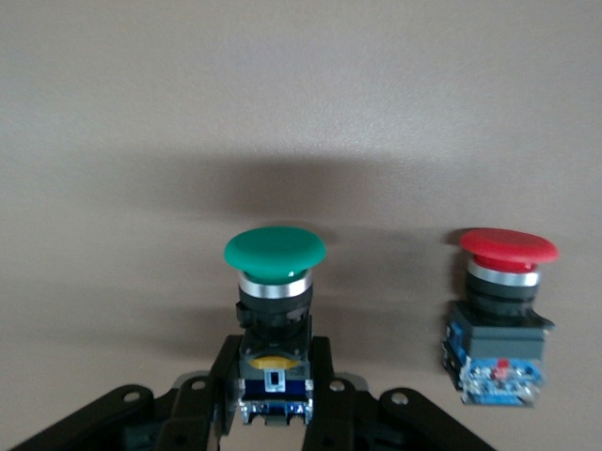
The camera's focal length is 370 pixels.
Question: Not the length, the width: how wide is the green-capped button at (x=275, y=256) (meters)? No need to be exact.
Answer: 0.04 m

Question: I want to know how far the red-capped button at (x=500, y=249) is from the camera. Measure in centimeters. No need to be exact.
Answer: 15 cm

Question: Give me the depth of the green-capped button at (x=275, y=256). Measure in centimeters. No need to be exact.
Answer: 14 cm

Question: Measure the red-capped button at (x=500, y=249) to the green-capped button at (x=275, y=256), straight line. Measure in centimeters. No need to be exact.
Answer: 10 cm

